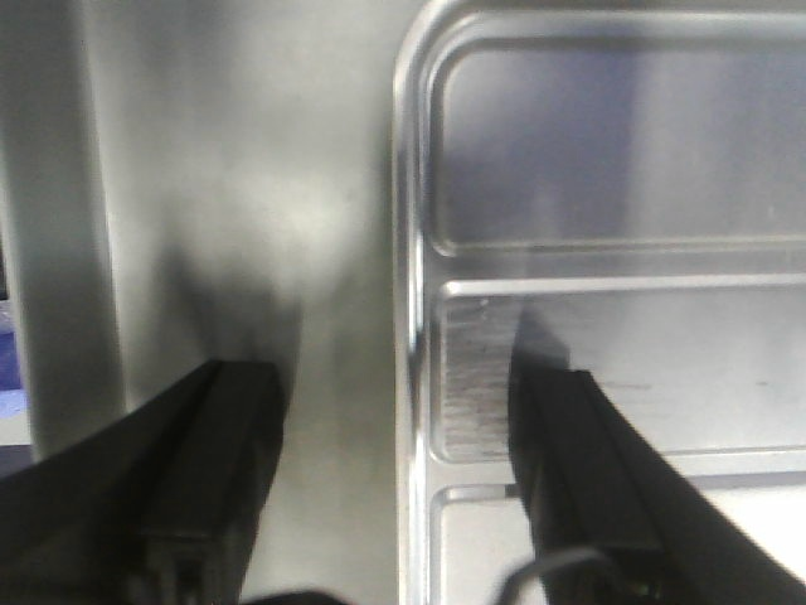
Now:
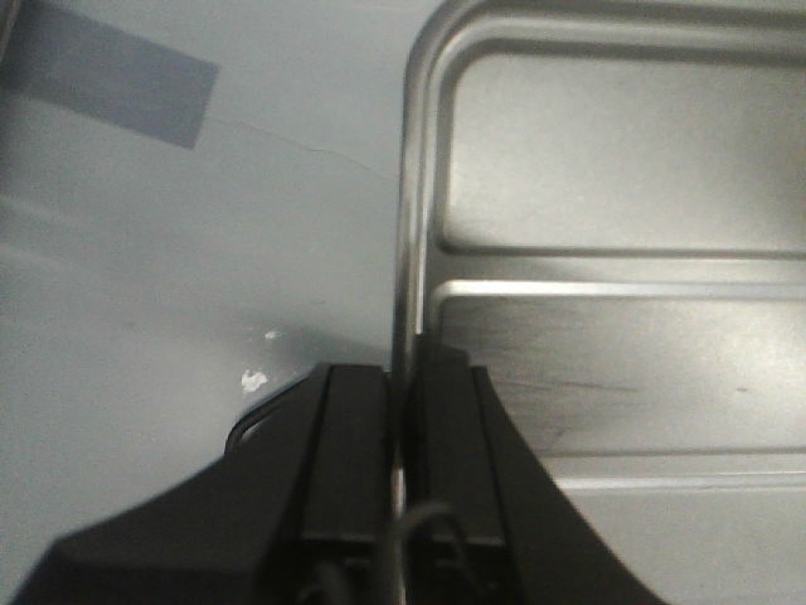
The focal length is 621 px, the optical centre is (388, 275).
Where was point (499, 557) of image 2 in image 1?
on the gripper
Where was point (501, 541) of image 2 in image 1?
on the gripper
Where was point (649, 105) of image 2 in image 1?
[647, 96]
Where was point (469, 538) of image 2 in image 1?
on the gripper
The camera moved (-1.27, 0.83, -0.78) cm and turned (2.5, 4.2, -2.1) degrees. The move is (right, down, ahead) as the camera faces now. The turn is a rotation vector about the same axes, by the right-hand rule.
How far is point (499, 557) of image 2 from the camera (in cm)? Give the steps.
Same point in image 1: it moves with the camera, so can't triangulate
Estimated depth ≈ 6.8 cm
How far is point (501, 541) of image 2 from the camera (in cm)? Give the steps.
Same point in image 1: it moves with the camera, so can't triangulate
Estimated depth ≈ 6.9 cm
